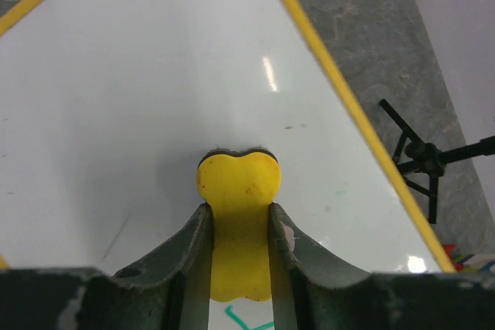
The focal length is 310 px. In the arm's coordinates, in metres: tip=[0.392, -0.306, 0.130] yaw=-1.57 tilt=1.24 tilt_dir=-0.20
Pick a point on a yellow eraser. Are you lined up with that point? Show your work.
Yellow eraser: pixel (239, 189)
Spot straight below the gripper: (242, 211)
Gap right in the image ≈ -0.009 m
Gap up in the image ≈ 0.007 m
Image right, in the arm's axes = (cos(yaw), sin(yaw)) = (cos(-1.57), sin(-1.57)) = (0.001, -1.000)
Image up, in the arm's axes = (-sin(yaw), cos(yaw)) = (1.000, 0.001)
Move = gap right × image right + gap up × image up = -0.009 × (0.001, -1.000) + 0.007 × (1.000, 0.001) = (0.007, 0.009) m
Target = tip + move = (0.392, -0.306) + (0.007, 0.009) = (0.399, -0.297) m
Length of the move = √(0.007² + 0.009²) = 0.011 m
Lined up (within 0.02 m)? 0.011 < 0.02, so yes
